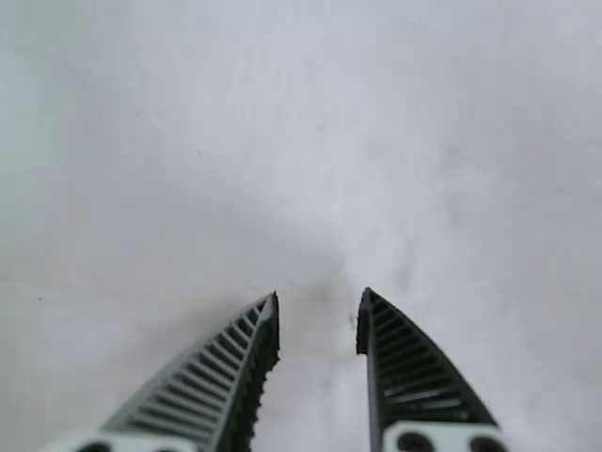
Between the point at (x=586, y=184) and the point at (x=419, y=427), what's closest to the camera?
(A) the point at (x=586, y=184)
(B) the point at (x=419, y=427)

(B) the point at (x=419, y=427)

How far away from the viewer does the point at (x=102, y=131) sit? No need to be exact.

5 inches

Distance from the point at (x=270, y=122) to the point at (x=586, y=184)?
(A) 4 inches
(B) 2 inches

(A) 4 inches

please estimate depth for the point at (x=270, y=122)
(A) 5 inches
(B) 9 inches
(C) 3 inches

(A) 5 inches

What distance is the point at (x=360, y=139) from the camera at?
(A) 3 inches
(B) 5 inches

(B) 5 inches

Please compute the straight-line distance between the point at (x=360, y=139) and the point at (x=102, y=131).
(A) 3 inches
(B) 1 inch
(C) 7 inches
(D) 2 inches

(A) 3 inches

